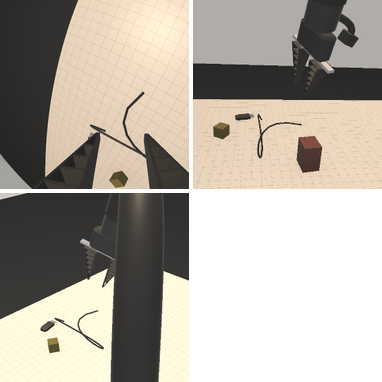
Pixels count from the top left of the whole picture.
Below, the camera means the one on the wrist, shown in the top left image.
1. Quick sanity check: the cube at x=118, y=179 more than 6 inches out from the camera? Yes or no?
Yes.
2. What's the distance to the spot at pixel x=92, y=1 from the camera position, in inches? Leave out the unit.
7.8
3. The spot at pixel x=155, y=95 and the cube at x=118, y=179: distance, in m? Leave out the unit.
0.172
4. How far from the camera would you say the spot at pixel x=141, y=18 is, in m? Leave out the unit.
0.171
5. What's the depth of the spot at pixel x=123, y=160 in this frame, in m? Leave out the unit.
0.250
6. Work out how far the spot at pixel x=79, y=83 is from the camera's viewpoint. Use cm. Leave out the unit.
25.1
